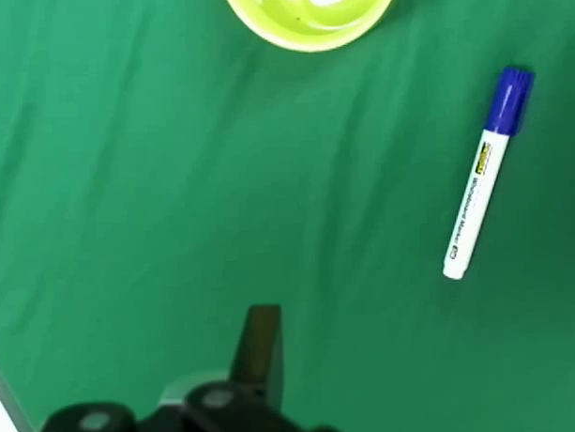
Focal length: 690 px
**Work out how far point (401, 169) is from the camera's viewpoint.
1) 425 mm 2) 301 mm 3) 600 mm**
1)

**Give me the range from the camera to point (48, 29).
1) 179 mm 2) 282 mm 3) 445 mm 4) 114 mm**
3)

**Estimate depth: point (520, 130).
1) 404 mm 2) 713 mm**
1)

